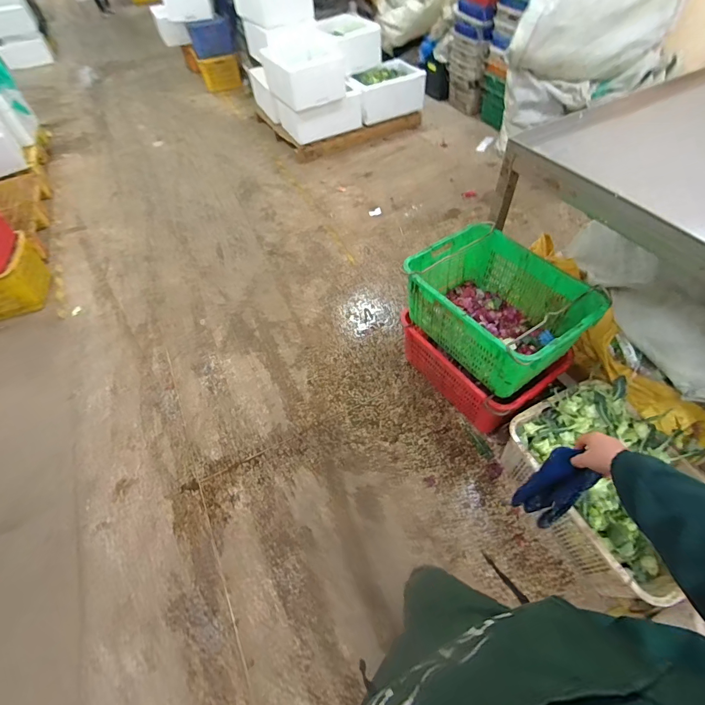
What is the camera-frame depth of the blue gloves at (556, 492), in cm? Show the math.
Opposite edges: (582, 450), (523, 509)
True span across the view ≈ 17.6 cm
Apparent span = √((582 − 523)² + (509 − 450)²) = 83 px
Focal length ≈ 370 px
Depth = focal length × true span / apparent span = 370 × 17.6 / 83 = 78.5 cm
